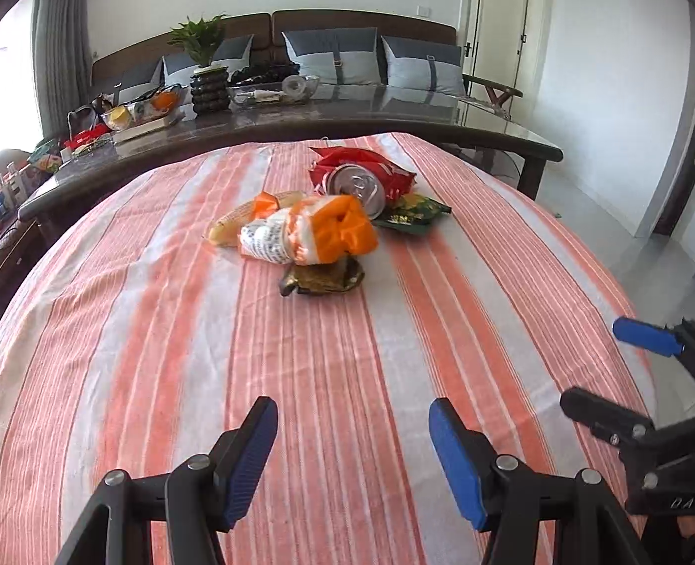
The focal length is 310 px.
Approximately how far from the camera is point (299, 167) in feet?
1.189

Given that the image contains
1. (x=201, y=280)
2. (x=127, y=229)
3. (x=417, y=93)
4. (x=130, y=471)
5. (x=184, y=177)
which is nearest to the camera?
(x=130, y=471)

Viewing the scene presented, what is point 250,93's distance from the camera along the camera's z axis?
1.905ft

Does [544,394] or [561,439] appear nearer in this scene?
[561,439]

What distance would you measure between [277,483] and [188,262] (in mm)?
180

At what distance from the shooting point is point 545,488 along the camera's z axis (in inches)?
2.20

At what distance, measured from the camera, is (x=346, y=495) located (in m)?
0.107

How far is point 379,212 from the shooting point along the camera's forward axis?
25.5 cm

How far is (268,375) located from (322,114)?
1.703 feet

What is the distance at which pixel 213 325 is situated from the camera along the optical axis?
0.175 metres

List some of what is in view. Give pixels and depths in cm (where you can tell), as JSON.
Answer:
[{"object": "dark long table", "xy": [407, 120], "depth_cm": 51.2}, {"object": "red-pink packet", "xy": [359, 158]}, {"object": "dark olive packet", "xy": [322, 277], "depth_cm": 18.0}, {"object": "orange-and-white striped cloth", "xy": [157, 349], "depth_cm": 15.9}, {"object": "red drink can", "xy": [359, 187], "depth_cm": 24.8}, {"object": "green snack packet", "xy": [412, 212], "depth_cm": 25.7}]

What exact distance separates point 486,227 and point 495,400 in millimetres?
185

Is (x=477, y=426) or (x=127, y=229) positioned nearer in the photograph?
(x=477, y=426)

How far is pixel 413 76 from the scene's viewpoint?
62.84 inches

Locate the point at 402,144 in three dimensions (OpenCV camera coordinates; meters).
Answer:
(0.083, -0.213, 0.429)

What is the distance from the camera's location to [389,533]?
0.094 metres

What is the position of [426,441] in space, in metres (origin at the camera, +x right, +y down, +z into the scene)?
(0.038, 0.074, 0.127)

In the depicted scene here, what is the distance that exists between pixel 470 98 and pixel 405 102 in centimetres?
138.2
